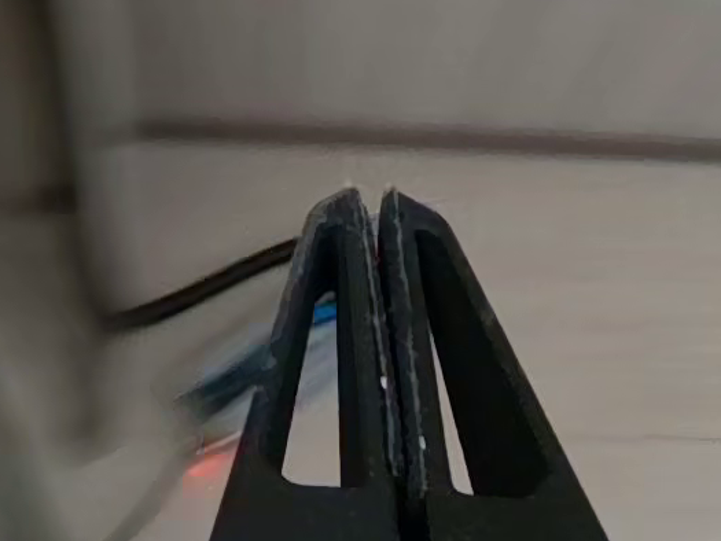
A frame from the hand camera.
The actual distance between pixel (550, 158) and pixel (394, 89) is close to 246 millimeters.
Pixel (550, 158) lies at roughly 1162 millimeters from the camera.
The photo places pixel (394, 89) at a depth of 1044 millimeters.
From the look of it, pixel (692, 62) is 1025 millimeters from the camera.
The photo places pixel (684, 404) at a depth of 1027 millimeters.
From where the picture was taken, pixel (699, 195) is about 1165 millimeters away.
